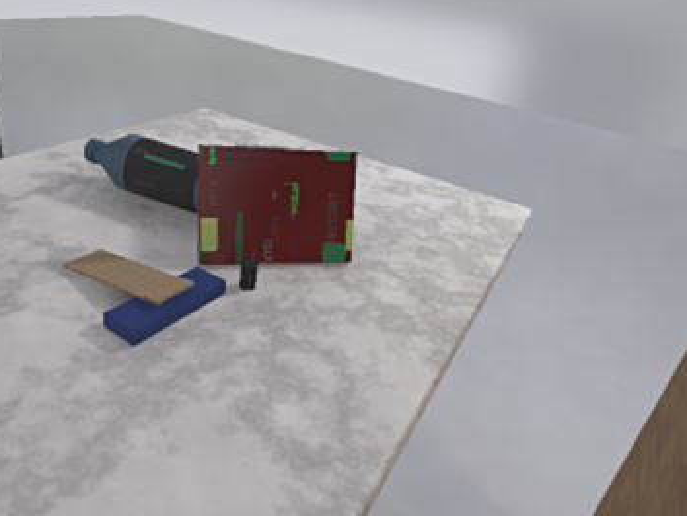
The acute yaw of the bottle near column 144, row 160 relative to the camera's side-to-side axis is 21°.
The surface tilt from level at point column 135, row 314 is 0°.
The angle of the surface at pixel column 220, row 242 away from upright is 20°.
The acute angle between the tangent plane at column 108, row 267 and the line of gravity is 81°.
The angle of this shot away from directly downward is 62°.
